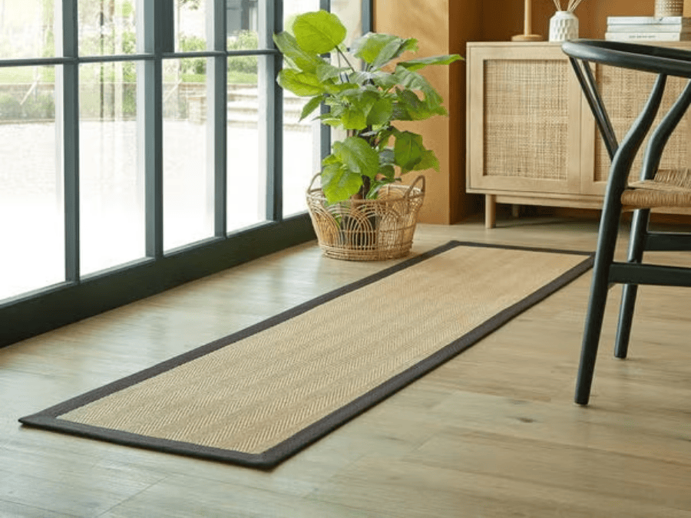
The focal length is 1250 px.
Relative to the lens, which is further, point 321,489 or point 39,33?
point 39,33

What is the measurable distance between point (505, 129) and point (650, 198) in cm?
250

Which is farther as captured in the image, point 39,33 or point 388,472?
point 39,33

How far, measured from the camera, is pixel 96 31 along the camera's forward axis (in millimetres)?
3584

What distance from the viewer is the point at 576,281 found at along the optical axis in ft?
13.3

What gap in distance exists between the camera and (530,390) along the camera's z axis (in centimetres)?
283

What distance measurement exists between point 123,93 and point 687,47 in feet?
7.21

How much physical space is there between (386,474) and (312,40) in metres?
2.34

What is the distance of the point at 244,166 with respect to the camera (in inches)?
176

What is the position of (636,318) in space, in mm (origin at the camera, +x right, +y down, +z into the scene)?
(828, 168, 3551)

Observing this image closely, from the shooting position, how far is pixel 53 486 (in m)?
2.22

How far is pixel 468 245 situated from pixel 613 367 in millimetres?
1736

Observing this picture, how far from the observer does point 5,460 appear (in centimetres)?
236

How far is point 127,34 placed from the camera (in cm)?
373

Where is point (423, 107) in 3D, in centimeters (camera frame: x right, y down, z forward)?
(27, -54, 439)

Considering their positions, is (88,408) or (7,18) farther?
(7,18)

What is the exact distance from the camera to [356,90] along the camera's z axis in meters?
4.24

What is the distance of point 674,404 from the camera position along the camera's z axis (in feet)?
8.92

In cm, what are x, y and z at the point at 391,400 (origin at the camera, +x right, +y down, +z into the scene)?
(10, 32, 276)

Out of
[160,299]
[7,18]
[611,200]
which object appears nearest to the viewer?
[611,200]

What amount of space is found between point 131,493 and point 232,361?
908mm

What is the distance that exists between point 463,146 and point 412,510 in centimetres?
339

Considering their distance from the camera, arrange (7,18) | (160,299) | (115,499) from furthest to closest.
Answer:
(160,299) > (7,18) > (115,499)
